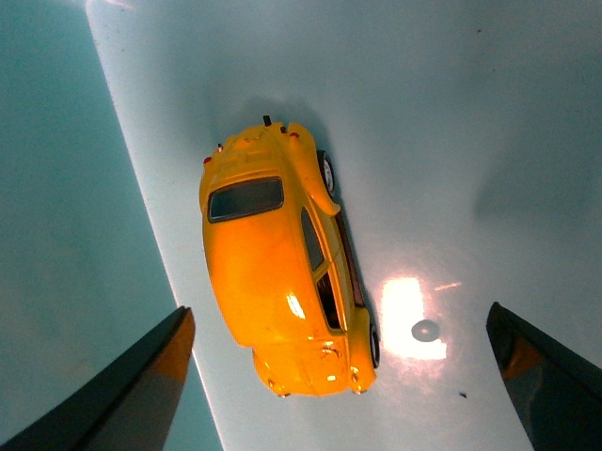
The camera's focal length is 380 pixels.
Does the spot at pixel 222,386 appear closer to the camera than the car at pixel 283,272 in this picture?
No
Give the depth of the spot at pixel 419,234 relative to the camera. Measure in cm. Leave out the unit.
13.8
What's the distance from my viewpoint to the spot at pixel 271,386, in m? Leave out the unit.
0.130
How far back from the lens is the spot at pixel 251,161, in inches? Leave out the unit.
4.6
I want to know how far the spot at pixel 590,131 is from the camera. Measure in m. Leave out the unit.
0.117
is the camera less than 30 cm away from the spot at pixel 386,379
Yes
